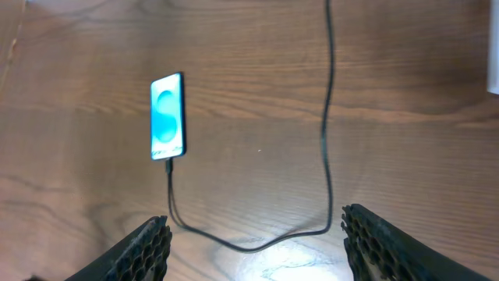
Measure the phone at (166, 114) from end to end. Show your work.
Real size ≈ 15.6 cm
Endpoints: (166, 77), (168, 158)
Size in pixels = √((168 - 166)² + (158 - 77)²) = 81 px
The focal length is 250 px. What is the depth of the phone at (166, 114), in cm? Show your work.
Depth = focal length × real size / size in pixels = 250 × 15.6 / 81 = 48.1 cm
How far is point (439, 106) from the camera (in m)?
0.306
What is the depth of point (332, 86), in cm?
36.2
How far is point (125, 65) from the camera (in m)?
0.551
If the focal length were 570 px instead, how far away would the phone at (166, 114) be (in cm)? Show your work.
Depth = focal length × real size / size in pixels = 570 × 15.6 / 81 = 109.8 cm
